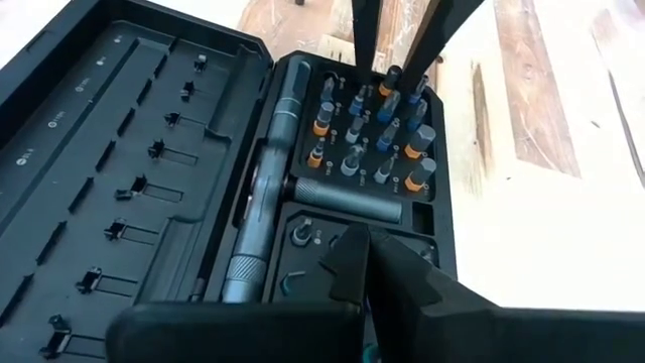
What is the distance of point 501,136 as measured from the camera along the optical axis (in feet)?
0.654

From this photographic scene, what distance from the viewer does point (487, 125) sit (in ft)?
0.662

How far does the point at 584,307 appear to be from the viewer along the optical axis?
15.2 cm

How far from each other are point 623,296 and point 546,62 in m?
0.181

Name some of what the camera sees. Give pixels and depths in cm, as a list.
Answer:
- empty lid [122,151]: 12.8 cm
- ratchet handle [256,202]: 11.8 cm

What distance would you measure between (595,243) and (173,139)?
21.7 centimetres

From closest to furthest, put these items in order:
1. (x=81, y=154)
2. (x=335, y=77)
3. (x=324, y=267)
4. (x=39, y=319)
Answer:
(x=324, y=267)
(x=39, y=319)
(x=81, y=154)
(x=335, y=77)

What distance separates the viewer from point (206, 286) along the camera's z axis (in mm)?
106

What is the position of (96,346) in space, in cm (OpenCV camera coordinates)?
(-7.0, 4.9, 9.9)

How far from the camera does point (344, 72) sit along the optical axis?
164 millimetres

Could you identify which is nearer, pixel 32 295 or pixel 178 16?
pixel 32 295

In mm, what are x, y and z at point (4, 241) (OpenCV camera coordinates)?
(-105, 19, 106)

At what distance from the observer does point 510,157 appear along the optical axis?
192 mm

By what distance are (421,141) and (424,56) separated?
0.040 m

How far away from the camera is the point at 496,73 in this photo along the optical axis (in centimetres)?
23.2

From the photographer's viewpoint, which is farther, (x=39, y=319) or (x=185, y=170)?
(x=185, y=170)

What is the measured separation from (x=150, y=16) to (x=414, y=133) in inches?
5.59

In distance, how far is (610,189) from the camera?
0.645 feet
